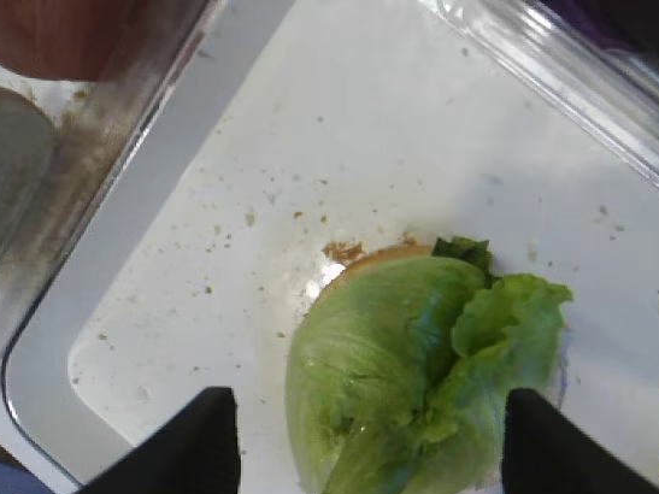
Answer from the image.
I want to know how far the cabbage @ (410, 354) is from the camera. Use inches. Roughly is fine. It's about 7 in away.
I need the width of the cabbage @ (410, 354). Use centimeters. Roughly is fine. I'd estimate 10 cm.
